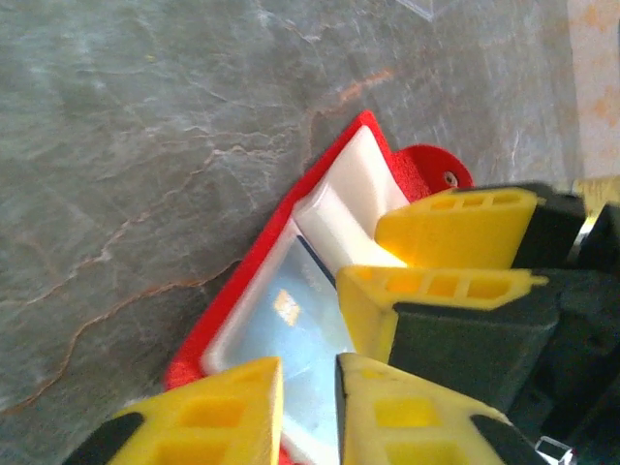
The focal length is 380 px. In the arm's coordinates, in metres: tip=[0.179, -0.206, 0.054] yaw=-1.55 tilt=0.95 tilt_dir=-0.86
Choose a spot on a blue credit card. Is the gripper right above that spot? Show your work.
Blue credit card: pixel (295, 324)
Spot straight below the gripper: (237, 355)
Offset right in the image ≈ 0.026 m
Offset up in the image ≈ 0.007 m
Image right, in the arm's axes = (cos(yaw), sin(yaw)) = (cos(-1.55), sin(-1.55)) = (0.021, -1.000)
Image up, in the arm's axes = (-sin(yaw), cos(yaw)) = (1.000, 0.021)
Move = offset right · image right + offset up · image up = 0.026 · (0.021, -1.000) + 0.007 · (1.000, 0.021) = (0.008, -0.026) m
New position = tip + move = (0.179, -0.206) + (0.008, -0.026) = (0.187, -0.232) m
Length of the move = √(0.008² + (-0.026)²) = 0.027 m
Lined up (within 0.02 m)? 0.027 ≥ 0.02, so no
